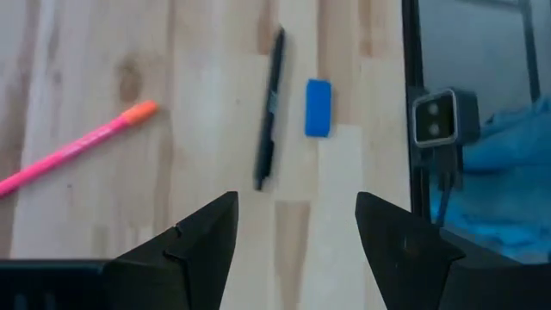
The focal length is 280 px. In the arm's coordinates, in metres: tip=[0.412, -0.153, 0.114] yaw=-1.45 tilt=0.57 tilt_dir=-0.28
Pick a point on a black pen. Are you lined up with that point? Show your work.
Black pen: at (264, 154)
Going straight down, the gripper lands at: (252, 206)
Gap right in the image ≈ 0.008 m
Gap up in the image ≈ 0.042 m
Image right, in the arm's axes = (cos(yaw), sin(yaw)) = (cos(-1.45), sin(-1.45)) = (0.121, -0.993)
Image up, in the arm's axes = (-sin(yaw), cos(yaw)) = (0.993, 0.121)
Move = gap right · image right + gap up · image up = 0.008 · (0.121, -0.993) + 0.042 · (0.993, 0.121) = (0.043, -0.003) m
Target = tip + move = (0.412, -0.153) + (0.043, -0.003) = (0.455, -0.156) m
Length of the move = √(0.043² + (-0.003)²) = 0.043 m
Lined up (within 0.02 m)? 0.043 ≥ 0.02, so no
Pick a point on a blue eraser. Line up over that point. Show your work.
Blue eraser: at (318, 87)
Going straight down, the gripper lands at: (252, 206)
Gap right in the image ≈ 0.057 m
Gap up in the image ≈ 0.106 m
Image right, in the arm's axes = (cos(yaw), sin(yaw)) = (cos(-1.45), sin(-1.45)) = (0.121, -0.993)
Image up, in the arm's axes = (-sin(yaw), cos(yaw)) = (0.993, 0.121)
Move = gap right · image right + gap up · image up = 0.057 · (0.121, -0.993) + 0.106 · (0.993, 0.121) = (0.112, -0.044) m
Target = tip + move = (0.412, -0.153) + (0.112, -0.044) = (0.524, -0.197) m
Length of the move = √(0.112² + (-0.044)²) = 0.120 m
Lined up to begin with (within 0.02 m)? 0.120 ≥ 0.02, so no
